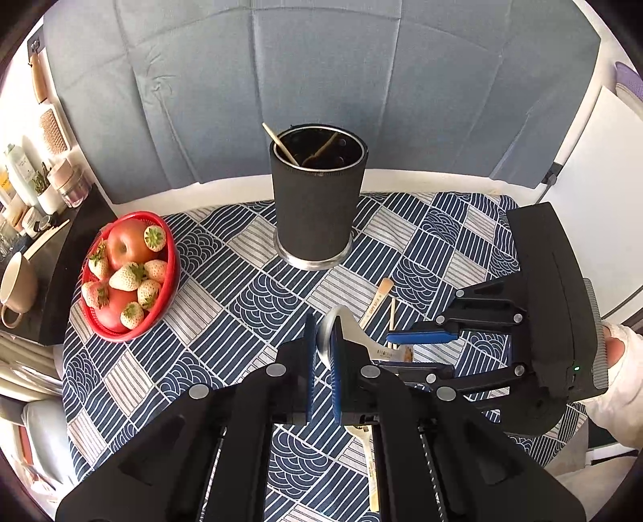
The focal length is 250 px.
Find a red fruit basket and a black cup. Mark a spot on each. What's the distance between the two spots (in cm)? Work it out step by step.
Red fruit basket: at (168, 254), depth ≈ 25.1 cm
Black cup: at (316, 194), depth ≈ 24.0 cm
Difference across the image ≈ 18.3 cm
Depth difference = 25.1 - 24.0 = 1.1 cm
Total distance = √(difference across the image² + depth difference²) = √(18.3² + 1.1²) = 18.3 cm
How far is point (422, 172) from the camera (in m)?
0.481
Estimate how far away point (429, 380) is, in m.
0.145
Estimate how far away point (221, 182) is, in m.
0.432
